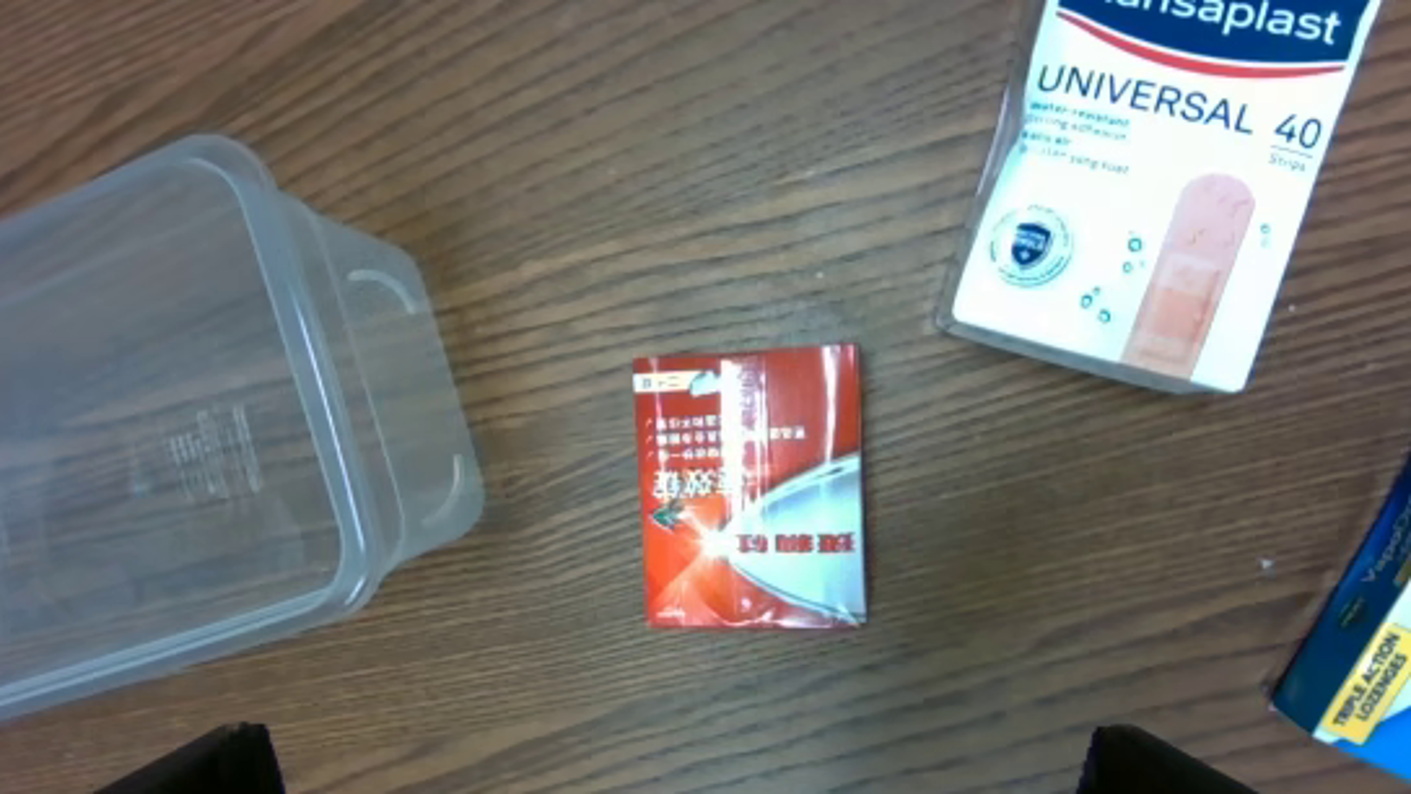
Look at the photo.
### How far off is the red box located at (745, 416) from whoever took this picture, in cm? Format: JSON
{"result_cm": 25.8}

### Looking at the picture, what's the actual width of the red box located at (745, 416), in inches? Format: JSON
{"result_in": 2.7}

